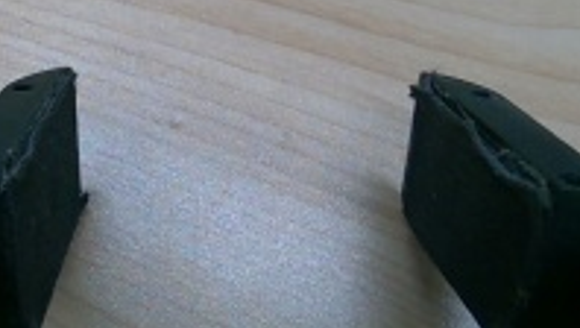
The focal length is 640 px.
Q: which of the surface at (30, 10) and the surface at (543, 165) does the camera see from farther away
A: The surface at (30, 10) sits farther back.
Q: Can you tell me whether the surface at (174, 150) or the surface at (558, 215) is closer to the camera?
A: Pretty sure it's the surface at (558, 215).
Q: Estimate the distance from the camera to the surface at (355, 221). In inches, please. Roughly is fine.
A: Somewhere near 4 in.
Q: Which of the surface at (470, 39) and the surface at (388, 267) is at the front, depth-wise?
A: The surface at (388, 267), I think.
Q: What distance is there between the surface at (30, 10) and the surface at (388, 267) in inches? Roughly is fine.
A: 3 in or so.
